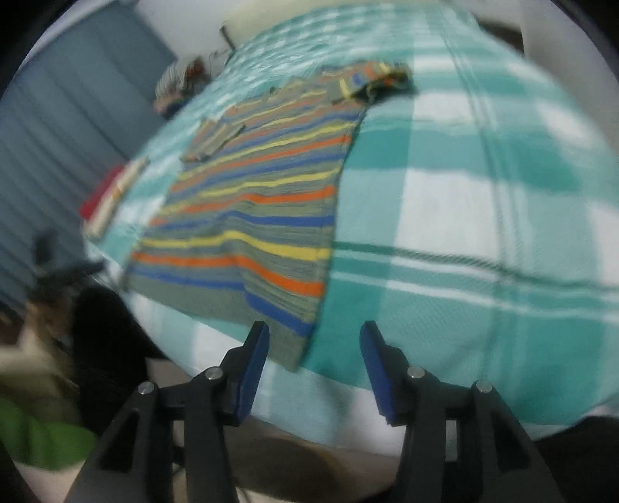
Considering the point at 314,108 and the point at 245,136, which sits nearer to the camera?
the point at 314,108

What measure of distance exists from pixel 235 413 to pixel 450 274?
14.0cm

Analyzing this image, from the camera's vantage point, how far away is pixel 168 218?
1.087 feet

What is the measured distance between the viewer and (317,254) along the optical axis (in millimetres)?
180

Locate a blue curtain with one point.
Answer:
(66,112)

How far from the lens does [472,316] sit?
118 millimetres

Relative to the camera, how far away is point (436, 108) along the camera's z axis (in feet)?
0.670

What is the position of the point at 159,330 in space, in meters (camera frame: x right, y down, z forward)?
(-0.185, 0.079, 0.238)

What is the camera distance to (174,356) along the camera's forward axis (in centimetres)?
21.8

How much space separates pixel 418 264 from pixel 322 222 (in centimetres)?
8.4

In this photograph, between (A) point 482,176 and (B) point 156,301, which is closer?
(A) point 482,176

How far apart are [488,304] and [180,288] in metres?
0.284

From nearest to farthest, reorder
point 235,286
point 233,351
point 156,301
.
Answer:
point 233,351, point 235,286, point 156,301

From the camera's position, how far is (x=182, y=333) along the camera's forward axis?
21.8 cm

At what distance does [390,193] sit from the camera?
177 millimetres

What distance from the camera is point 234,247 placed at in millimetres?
221

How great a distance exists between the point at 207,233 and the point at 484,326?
0.274m

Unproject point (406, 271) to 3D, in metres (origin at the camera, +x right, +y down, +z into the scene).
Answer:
(0.062, 0.004, 0.148)
